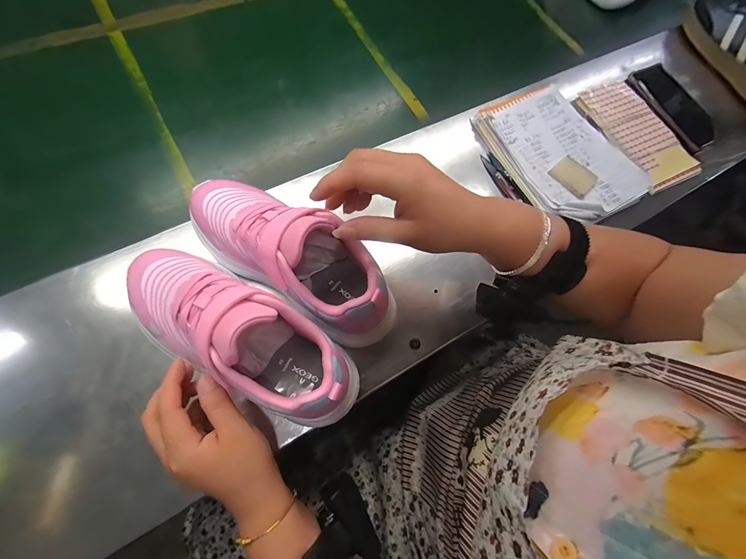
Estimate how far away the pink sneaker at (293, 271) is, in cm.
29.8
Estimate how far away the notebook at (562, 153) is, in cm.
43.9
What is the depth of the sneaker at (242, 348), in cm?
27.4
